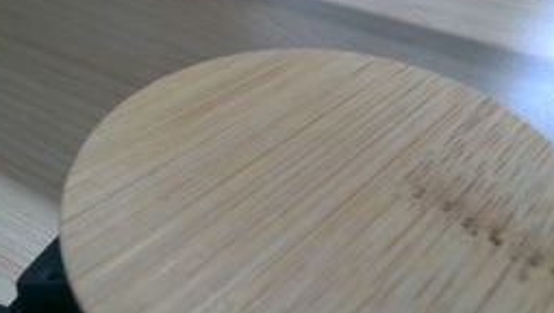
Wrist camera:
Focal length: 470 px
If I'm looking through this camera, how far away is the lid near (407,203)? Use a full sentence. Answer: The camera sees the lid near (407,203) at a depth of 2.2 inches.
Give me the depth of the surface at (22,142). Use a full sentence. Answer: The z-distance from the camera to the surface at (22,142) is 7.5 inches.
By what amount is the surface at (179,40) deeper than the surface at (146,133)? Use a full sentence. Answer: The extra depth of the surface at (179,40) over the surface at (146,133) is 8.0 inches.
The surface at (550,44) — depth? Use a full sentence. Answer: The z-distance from the camera to the surface at (550,44) is 11.3 inches.
distance camera the surface at (170,51)
Use a full sentence. Answer: The camera sees the surface at (170,51) at a depth of 10.0 inches.
